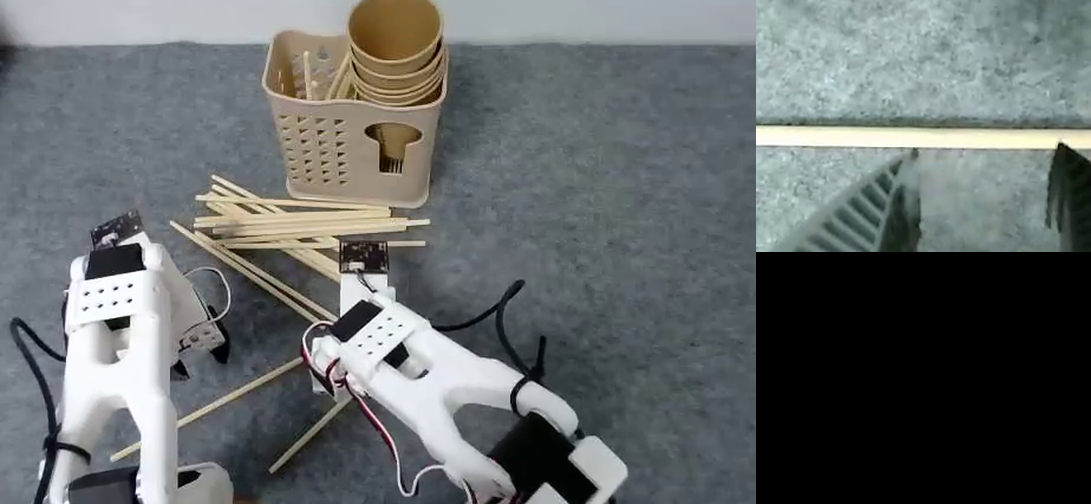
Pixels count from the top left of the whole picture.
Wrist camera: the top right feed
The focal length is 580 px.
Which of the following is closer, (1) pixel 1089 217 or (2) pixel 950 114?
(1) pixel 1089 217

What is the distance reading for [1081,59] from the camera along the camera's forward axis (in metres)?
0.156

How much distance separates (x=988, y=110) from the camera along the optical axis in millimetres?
168

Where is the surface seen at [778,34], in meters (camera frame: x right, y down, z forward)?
(-0.039, -0.025, 0.158)

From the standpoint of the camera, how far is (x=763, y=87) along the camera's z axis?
0.553 feet

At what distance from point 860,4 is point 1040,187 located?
0.081 metres

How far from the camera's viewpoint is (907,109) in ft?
0.557

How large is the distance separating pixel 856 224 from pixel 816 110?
74mm

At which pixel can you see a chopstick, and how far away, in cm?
(941,137), 17.2 cm

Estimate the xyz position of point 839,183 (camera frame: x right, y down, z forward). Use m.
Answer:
(-0.026, 0.018, 0.188)

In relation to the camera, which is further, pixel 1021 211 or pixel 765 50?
pixel 1021 211

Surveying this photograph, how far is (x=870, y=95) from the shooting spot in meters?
0.168

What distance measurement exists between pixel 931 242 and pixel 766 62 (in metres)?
0.083

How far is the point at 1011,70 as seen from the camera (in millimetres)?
160

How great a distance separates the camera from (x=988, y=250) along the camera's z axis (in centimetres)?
20.2

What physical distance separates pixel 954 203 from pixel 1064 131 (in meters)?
0.045

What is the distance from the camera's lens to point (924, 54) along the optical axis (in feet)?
0.521

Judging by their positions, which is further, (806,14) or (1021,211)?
(1021,211)
